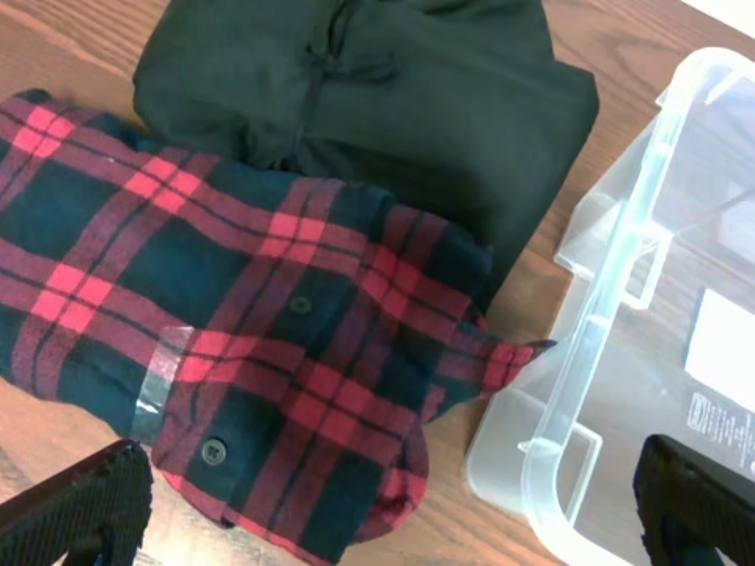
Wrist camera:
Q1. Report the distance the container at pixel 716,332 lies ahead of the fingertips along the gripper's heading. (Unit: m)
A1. Approximately 0.24 m

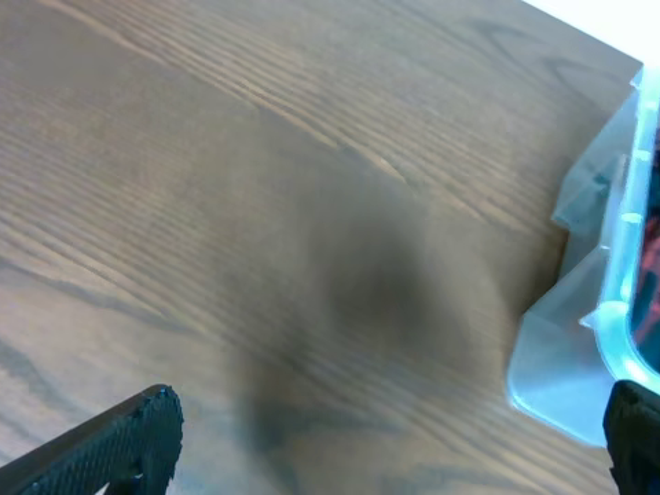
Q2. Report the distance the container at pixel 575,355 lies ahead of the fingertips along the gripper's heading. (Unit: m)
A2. Approximately 0.13 m

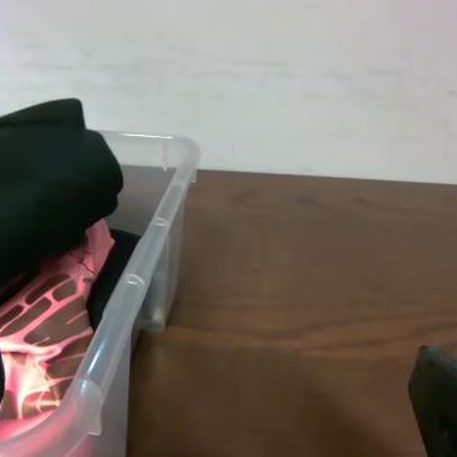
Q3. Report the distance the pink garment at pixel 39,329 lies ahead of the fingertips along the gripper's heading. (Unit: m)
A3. Approximately 0.10 m

